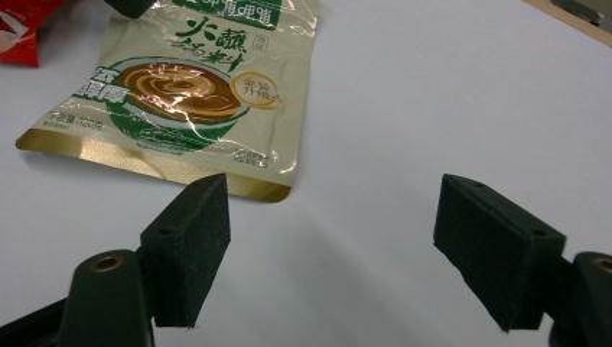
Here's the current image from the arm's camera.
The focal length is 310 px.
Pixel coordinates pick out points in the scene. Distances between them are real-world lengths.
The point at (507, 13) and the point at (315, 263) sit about 0.31 meters from each other.
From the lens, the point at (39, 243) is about 0.13 meters away.
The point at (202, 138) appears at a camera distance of 0.15 meters.
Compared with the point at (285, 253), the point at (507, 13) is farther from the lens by 0.15 meters.
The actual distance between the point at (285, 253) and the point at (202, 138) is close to 0.07 meters.
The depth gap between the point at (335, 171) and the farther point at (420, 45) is 0.08 meters.
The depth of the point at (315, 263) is 0.14 meters.
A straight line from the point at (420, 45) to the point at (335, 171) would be 0.14 meters long.
